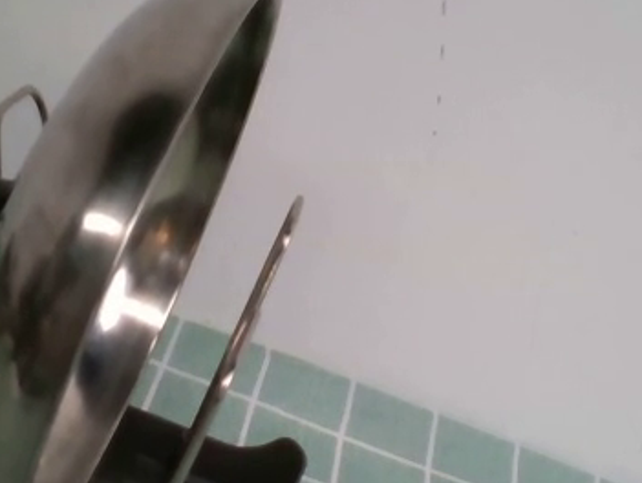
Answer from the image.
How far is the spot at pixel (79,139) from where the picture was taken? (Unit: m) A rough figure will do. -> About 0.28 metres.
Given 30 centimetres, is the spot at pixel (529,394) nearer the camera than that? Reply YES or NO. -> NO
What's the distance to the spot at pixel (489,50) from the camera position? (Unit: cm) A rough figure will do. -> I'd say 51 centimetres.
